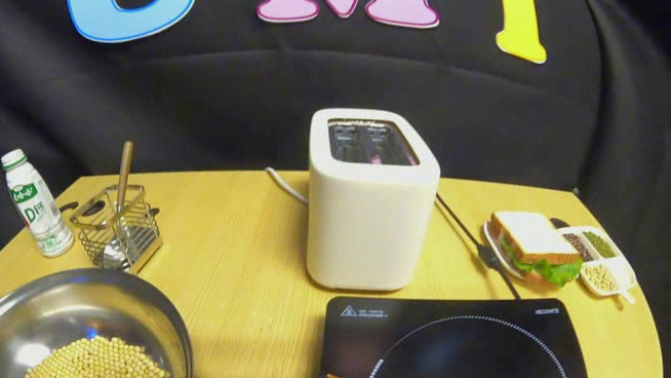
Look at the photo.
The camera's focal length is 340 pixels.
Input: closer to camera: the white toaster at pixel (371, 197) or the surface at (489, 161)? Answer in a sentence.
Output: In the depth comparison of the white toaster at pixel (371, 197) and the surface at (489, 161), the closer one is the white toaster at pixel (371, 197).
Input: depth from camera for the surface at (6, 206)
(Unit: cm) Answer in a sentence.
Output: Measured from the camera, the surface at (6, 206) is 51.8 cm away.
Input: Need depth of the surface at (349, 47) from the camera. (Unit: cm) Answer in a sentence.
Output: The distance between the lens and the surface at (349, 47) is 61.3 cm.
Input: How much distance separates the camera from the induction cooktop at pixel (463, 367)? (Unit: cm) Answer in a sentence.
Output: The distance between the lens and the induction cooktop at pixel (463, 367) is 22.5 cm.
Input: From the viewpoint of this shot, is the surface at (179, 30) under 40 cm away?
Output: no
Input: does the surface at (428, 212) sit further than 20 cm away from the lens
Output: yes
